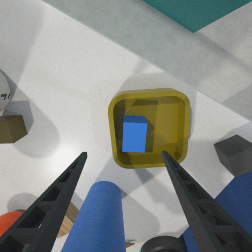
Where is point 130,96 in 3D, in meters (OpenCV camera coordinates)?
(0.005, -0.032, 0.169)

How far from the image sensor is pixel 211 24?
0.820 metres

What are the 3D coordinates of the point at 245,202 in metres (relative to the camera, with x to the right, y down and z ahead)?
(0.416, 0.264, 0.539)

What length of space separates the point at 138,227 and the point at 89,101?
0.769ft

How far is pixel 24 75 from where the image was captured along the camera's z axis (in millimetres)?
189

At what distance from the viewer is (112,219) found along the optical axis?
0.178 m

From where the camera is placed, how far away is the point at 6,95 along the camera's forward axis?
18.7 centimetres

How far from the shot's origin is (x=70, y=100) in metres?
0.199

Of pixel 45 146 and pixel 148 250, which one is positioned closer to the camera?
pixel 45 146

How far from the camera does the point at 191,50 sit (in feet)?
2.827

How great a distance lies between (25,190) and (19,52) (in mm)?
203

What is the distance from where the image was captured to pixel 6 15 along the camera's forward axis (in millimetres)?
168

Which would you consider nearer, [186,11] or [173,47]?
[186,11]

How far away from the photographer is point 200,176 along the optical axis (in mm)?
237

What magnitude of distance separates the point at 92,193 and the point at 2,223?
14.1cm

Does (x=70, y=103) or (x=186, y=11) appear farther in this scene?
(x=186, y=11)

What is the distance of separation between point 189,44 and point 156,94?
85.9 centimetres
